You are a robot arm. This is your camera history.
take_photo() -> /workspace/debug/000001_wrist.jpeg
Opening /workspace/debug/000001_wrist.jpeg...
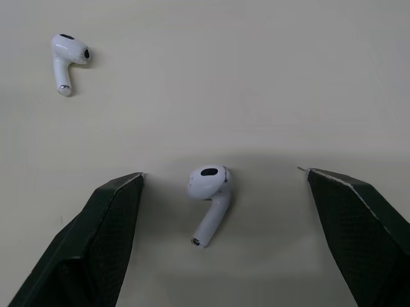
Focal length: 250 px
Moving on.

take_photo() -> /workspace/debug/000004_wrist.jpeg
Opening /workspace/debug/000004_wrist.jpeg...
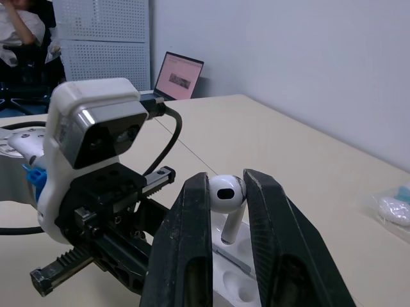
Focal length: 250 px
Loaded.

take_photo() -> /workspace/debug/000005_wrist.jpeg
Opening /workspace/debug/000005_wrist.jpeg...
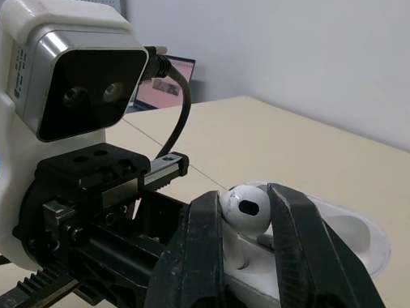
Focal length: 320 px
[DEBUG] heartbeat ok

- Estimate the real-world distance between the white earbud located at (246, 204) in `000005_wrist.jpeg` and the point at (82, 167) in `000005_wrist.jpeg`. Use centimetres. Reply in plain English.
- Measured point to point, the white earbud located at (246, 204) in `000005_wrist.jpeg` and the point at (82, 167) in `000005_wrist.jpeg` are 7.7 centimetres apart.
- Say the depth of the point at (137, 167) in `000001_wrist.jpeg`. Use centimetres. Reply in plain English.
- The estimated depth of the point at (137, 167) in `000001_wrist.jpeg` from the camera is 10.2 centimetres.
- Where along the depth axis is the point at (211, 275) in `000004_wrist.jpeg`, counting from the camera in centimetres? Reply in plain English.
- The point at (211, 275) in `000004_wrist.jpeg` lies at roughly 6.0 centimetres from the camera.
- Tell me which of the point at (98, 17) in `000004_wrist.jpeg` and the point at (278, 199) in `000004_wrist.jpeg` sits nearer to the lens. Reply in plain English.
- Of the point at (98, 17) in `000004_wrist.jpeg` and the point at (278, 199) in `000004_wrist.jpeg`, the one in front from the camera's view is the point at (278, 199) in `000004_wrist.jpeg`.
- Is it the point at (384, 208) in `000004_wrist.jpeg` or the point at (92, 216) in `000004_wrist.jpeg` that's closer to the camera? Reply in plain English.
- Comparing the point at (384, 208) in `000004_wrist.jpeg` and the point at (92, 216) in `000004_wrist.jpeg`, the smaller distance from the camera belongs to the point at (92, 216) in `000004_wrist.jpeg`.
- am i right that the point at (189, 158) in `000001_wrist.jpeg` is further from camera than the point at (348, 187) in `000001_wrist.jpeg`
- yes
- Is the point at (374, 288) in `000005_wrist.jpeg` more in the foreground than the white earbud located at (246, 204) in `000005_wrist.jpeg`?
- yes
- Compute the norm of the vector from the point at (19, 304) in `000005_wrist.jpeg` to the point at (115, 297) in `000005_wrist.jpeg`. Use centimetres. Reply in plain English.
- The Euclidean distance from the point at (19, 304) in `000005_wrist.jpeg` to the point at (115, 297) in `000005_wrist.jpeg` measures 3.3 centimetres.
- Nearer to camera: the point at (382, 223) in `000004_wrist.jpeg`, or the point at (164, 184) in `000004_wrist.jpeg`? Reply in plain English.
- Checking the point at (382, 223) in `000004_wrist.jpeg` against the point at (164, 184) in `000004_wrist.jpeg`, the one with less depth is the point at (164, 184) in `000004_wrist.jpeg`.
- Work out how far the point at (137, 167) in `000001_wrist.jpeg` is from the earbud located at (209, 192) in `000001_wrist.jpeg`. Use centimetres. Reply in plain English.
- Measured point to point, the point at (137, 167) in `000001_wrist.jpeg` and the earbud located at (209, 192) in `000001_wrist.jpeg` are 3.2 centimetres apart.
